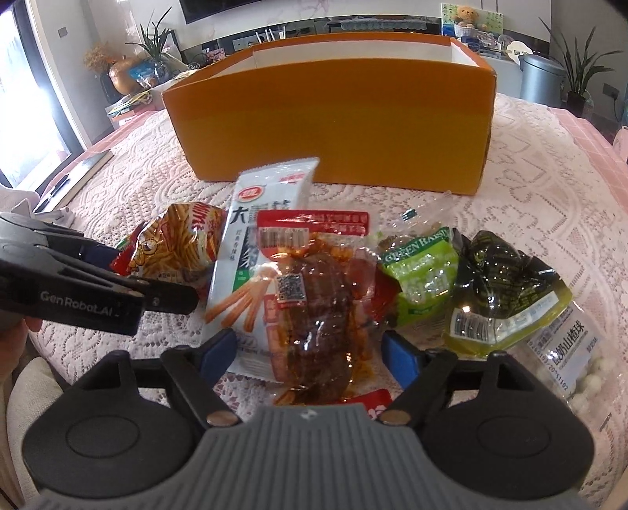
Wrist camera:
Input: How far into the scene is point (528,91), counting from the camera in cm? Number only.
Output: 98.6
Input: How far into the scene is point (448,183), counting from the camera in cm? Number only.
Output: 22.4
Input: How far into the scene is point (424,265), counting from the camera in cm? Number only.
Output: 14.2
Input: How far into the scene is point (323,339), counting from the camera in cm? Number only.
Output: 11.9
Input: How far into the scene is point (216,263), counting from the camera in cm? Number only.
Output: 17.2
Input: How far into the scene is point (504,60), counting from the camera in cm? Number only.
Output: 102.5
